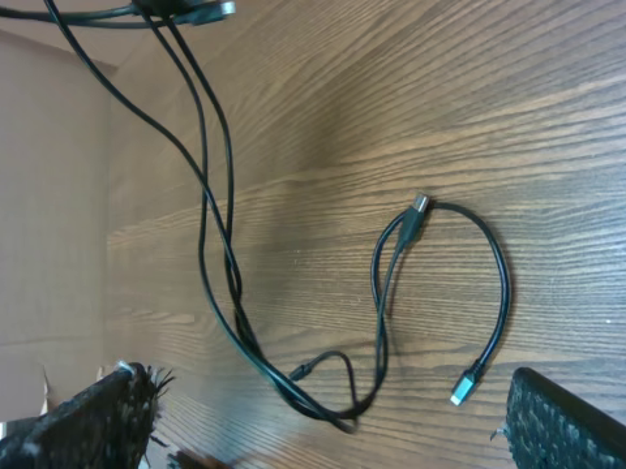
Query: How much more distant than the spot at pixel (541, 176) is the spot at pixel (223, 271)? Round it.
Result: Just about 0.30 m.
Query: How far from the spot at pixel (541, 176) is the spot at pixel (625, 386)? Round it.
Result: Looks like 0.13 m.
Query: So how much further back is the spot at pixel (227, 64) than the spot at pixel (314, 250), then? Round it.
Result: About 0.16 m further away.
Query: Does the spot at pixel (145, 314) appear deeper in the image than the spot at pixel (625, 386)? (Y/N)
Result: Y.
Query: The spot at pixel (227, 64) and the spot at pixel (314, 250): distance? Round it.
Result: I get 0.32 m.
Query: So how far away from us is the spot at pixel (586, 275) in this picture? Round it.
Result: 0.24 m from the camera.
